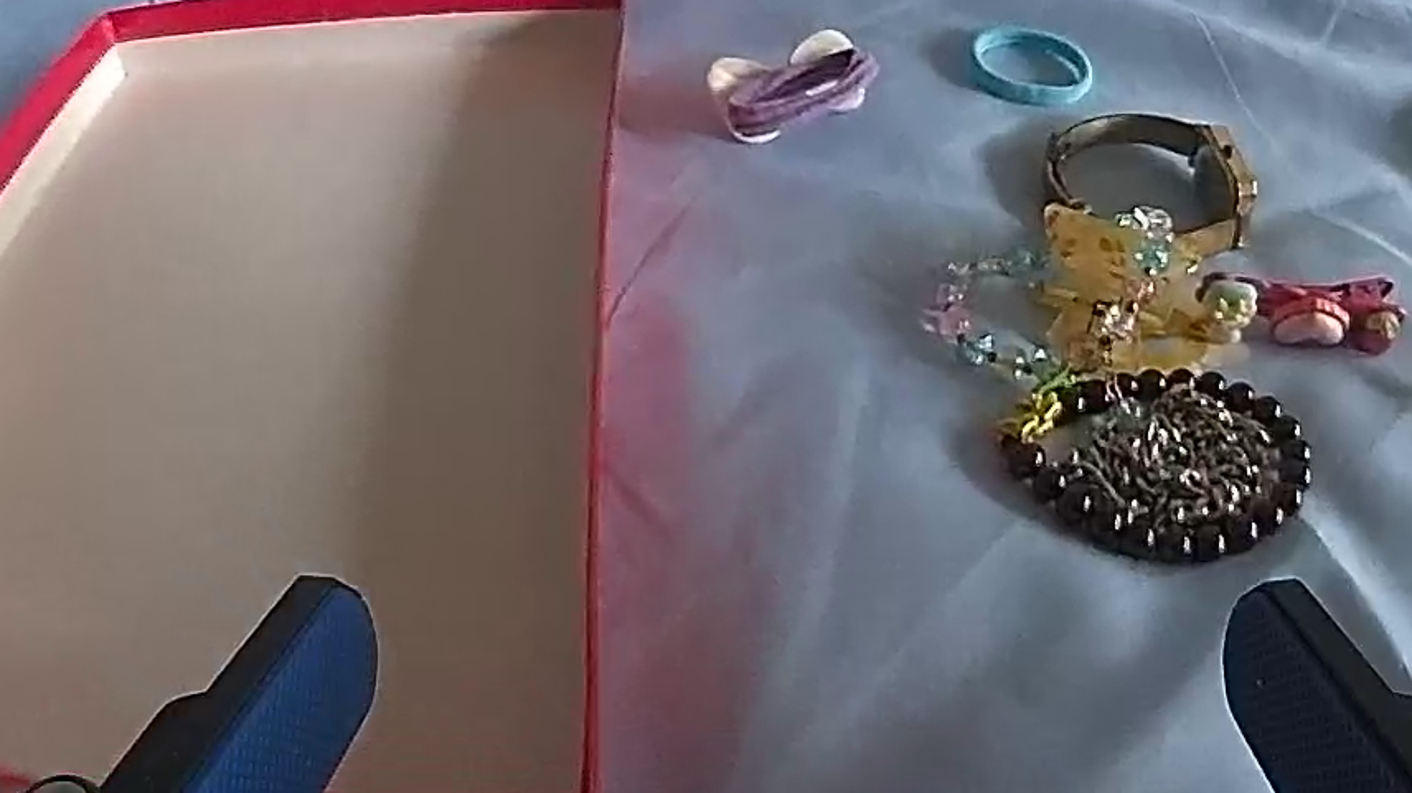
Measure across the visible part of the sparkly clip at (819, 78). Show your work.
Physical size ≈ 5.0 cm
Endpoints: (718, 107), (877, 63)
Size in the image = √((877 - 718)² + (107 - 63)²) = 165 px
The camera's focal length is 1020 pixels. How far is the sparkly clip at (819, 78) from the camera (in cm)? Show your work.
Distance from the camera = focal length × physical size / size in the image = 1020 × 5.0 / 165 = 30.9 cm
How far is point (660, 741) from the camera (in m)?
0.17
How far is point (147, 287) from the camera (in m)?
0.24
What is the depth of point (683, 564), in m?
0.19
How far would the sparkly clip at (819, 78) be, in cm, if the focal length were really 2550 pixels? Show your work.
Distance from the camera = focal length × physical size / size in the image = 2550 × 5.0 / 165 = 77.3 cm
